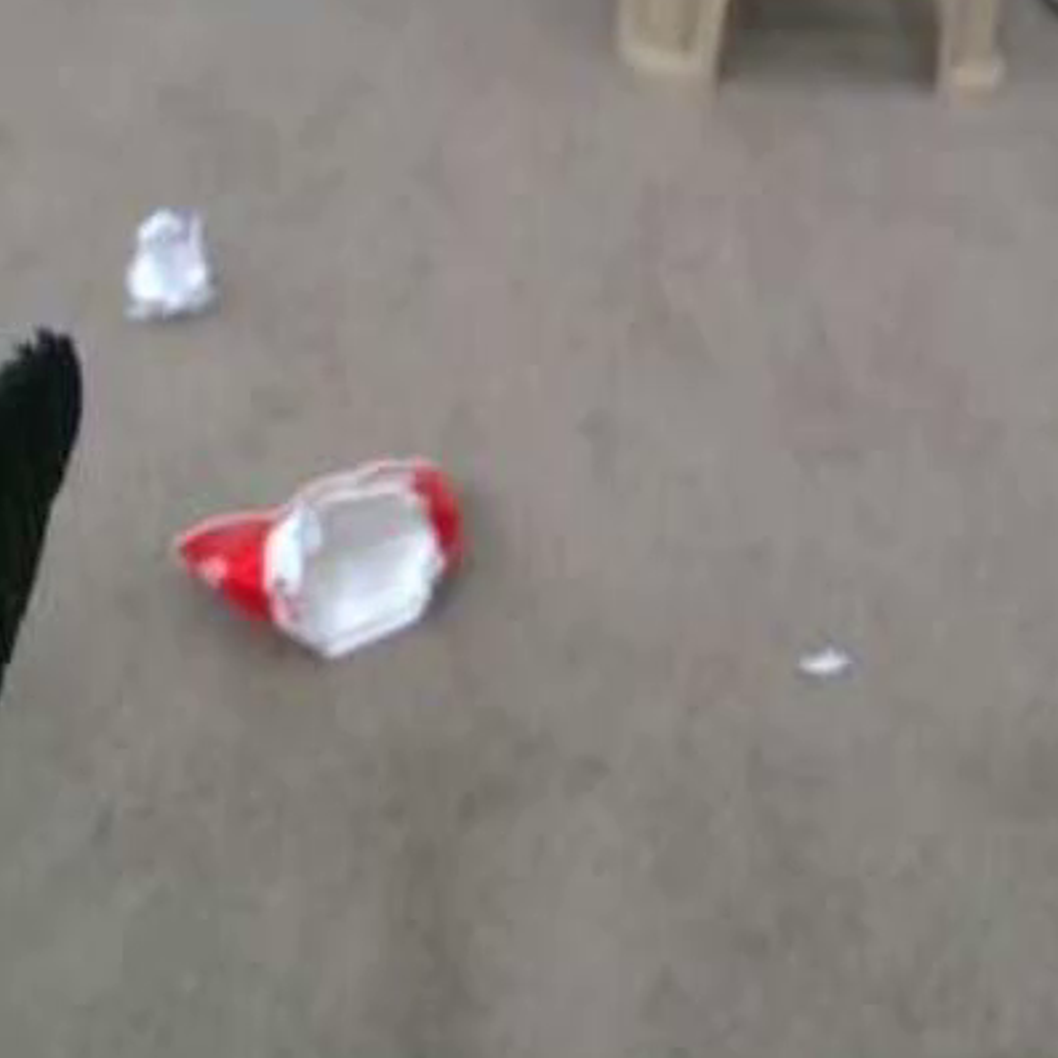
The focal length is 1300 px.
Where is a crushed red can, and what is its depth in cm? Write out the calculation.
Location: (342, 568)
Edges: (232, 604), (459, 518)
Apparent size = sqrt((459 - 232)^2 + (604 - 518)^2) = 243 px
Actual size: about 13.3 cm
Depth = focal length * actual size / apparent size = 1300 * 13.3 / 243 = 71.2 cm
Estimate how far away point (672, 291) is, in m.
0.999
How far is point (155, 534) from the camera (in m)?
0.793
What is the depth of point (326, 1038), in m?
0.588
